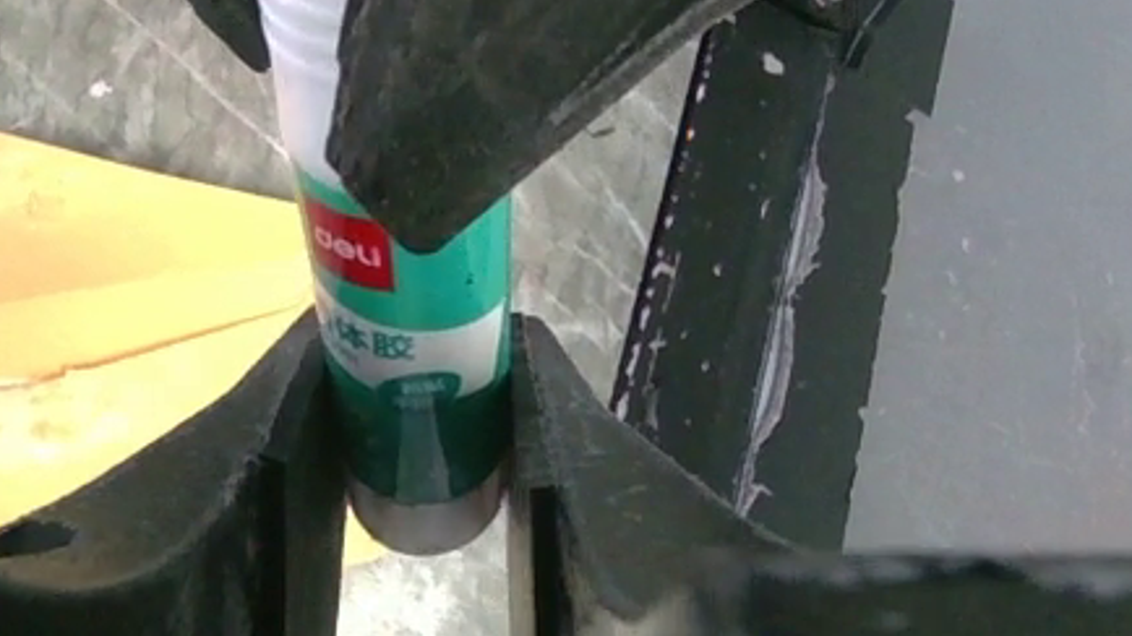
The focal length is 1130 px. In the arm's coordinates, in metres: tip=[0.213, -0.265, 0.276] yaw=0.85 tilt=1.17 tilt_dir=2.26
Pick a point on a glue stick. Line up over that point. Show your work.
Glue stick: at (416, 337)
Going straight down, the gripper lands at: (188, 424)
Gap right in the picture: about -0.014 m (measured in the arm's xy plane; from this camera angle, the point appears right of the landing spot)
Gap up in the picture: about -0.005 m (measured in the arm's xy plane; from this camera angle, the point appears above the landing spot)
Picture right, in the arm's axes = (cos(yaw), sin(yaw)) = (cos(0.85), sin(0.85)) = (0.660, 0.751)
Picture up, in the arm's axes = (-sin(yaw), cos(yaw)) = (-0.751, 0.660)
Move = gap right * picture right + gap up * picture up = -0.014 * (0.660, 0.751) + (-0.005) * (-0.751, 0.660) = (-0.005, -0.014) m
Goal = tip + move = (0.213, -0.265) + (-0.005, -0.014) = (0.208, -0.279) m
Distance to move = sqrt((-0.005)^2 + (-0.014)^2) = 0.015 m
Already lined up (within 0.02 m)? 0.015 < 0.02, so yes
